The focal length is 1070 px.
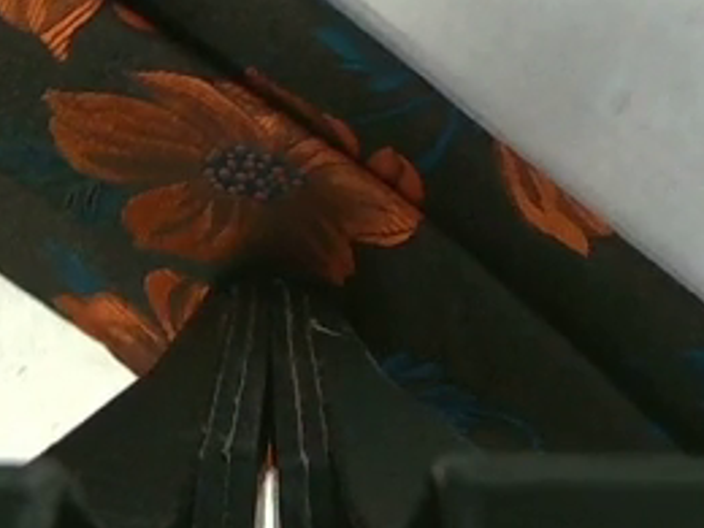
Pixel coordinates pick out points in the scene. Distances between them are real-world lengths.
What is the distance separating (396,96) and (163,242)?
1.56 inches

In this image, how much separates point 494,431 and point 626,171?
43 millimetres

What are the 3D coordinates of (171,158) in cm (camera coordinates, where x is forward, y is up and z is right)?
(13.4, 1.3, -2.3)

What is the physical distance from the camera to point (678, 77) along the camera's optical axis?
118mm

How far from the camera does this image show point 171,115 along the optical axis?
129mm

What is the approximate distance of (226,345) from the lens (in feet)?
0.36

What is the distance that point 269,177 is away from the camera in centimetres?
13.3

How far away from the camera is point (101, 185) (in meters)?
0.14

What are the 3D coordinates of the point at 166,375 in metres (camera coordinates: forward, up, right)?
(0.101, -0.010, -0.017)

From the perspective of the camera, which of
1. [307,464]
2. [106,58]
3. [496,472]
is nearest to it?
[496,472]

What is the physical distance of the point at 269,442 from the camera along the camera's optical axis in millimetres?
93

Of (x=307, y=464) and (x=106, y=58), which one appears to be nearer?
(x=307, y=464)

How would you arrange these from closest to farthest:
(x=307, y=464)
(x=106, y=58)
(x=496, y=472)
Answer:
(x=496, y=472) < (x=307, y=464) < (x=106, y=58)

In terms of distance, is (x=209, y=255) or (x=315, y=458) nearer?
(x=315, y=458)

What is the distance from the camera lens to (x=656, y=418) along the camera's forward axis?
0.491 ft

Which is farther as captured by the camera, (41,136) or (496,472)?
(41,136)

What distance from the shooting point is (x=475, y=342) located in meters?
0.14

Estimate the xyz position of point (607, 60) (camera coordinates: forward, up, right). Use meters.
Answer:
(0.118, 0.023, 0.028)

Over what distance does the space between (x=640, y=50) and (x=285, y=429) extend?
59 mm

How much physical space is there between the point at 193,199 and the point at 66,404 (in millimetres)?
71

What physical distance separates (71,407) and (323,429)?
11.4 cm

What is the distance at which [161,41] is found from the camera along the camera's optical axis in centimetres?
12.4
